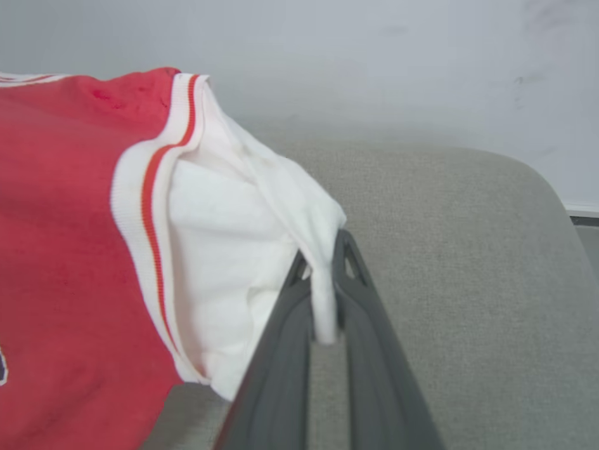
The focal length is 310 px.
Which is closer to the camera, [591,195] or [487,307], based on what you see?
[487,307]

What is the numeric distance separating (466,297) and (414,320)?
54mm

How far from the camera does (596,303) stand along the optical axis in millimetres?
257

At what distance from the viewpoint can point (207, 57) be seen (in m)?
0.439

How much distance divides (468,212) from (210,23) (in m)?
0.392

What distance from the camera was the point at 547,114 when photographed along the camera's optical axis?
0.461 meters

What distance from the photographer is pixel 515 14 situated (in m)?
0.349

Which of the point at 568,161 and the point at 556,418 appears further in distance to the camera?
the point at 568,161

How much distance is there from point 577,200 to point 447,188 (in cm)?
55.9

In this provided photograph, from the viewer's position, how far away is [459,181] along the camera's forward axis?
326mm

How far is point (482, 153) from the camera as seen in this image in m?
0.359

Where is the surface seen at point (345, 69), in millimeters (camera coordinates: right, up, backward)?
(66, 224, -435)

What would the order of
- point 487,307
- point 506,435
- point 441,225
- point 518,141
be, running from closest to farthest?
point 506,435 < point 487,307 < point 441,225 < point 518,141

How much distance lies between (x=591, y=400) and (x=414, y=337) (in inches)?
5.80

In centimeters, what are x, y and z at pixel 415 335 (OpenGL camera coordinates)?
(9.2, -8.7, -23.8)

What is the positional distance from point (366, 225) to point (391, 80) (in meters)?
0.272

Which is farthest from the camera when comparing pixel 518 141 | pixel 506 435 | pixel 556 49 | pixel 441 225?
pixel 518 141

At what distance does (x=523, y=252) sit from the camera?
279mm

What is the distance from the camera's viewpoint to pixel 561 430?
205 millimetres

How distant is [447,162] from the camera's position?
344mm

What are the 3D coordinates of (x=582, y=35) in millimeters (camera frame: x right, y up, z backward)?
(372, 251, -357)

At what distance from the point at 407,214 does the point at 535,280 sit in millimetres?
131

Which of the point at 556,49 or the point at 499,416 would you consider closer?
the point at 499,416
